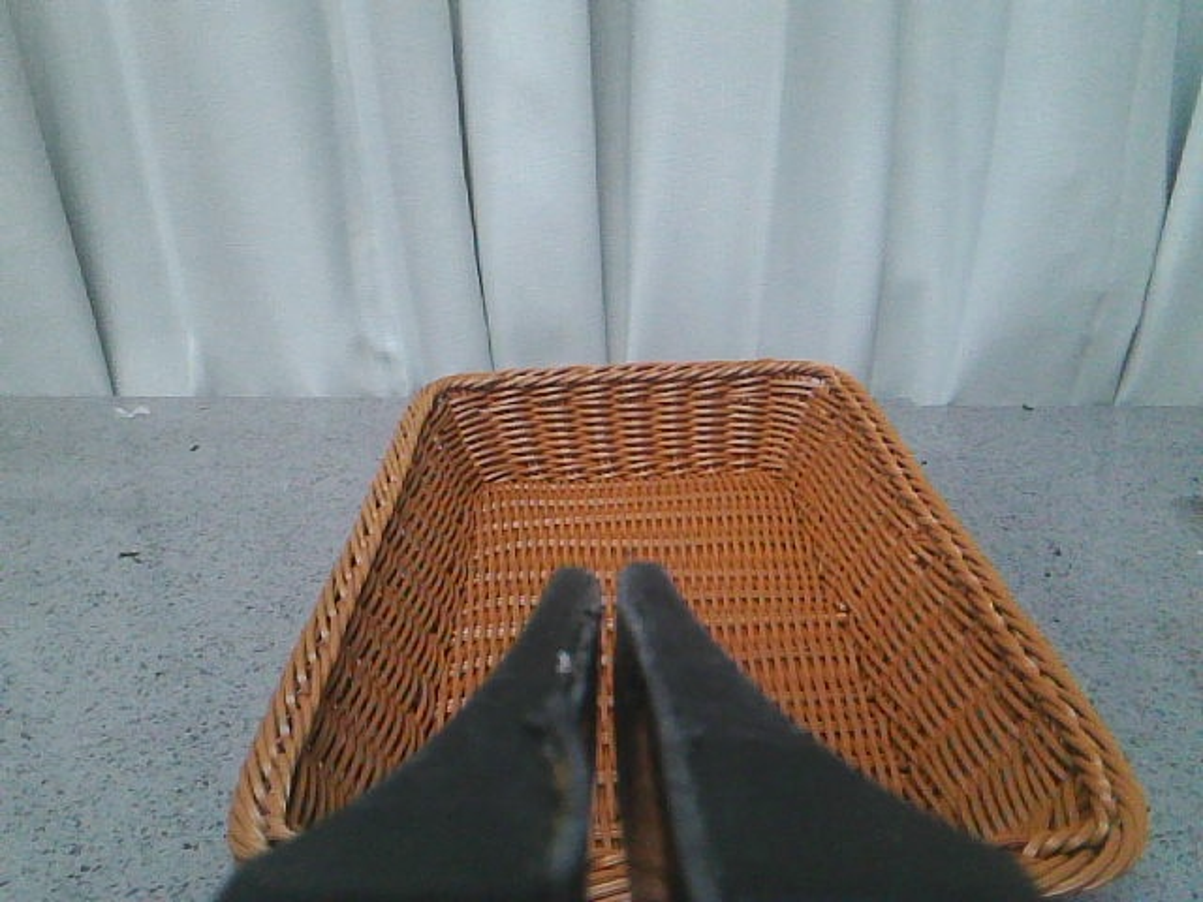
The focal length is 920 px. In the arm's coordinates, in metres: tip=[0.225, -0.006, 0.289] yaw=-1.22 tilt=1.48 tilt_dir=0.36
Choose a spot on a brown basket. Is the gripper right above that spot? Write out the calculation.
Brown basket: pixel (758, 478)
Spot straight below the gripper: below the image
Error right in the image: about 0.094 m
Error up in the image: about 0.356 m
Image right, in the arm's axes = (cos(yaw), sin(yaw)) = (cos(-1.22), sin(-1.22)) = (0.344, -0.939)
Image up, in the arm's axes = (-sin(yaw), cos(yaw)) = (0.939, 0.344)
Move = error right * image right + error up * image up = 0.094 * (0.344, -0.939) + 0.356 * (0.939, 0.344) = (0.367, 0.034) m
Goal = tip + move = (0.225, -0.006) + (0.367, 0.034) = (0.592, 0.028) m
Length of the move = sqrt(0.367^2 + 0.034^2) = 0.369 m
Lined up (within 0.02 m)? 0.369 >= 0.02, so no
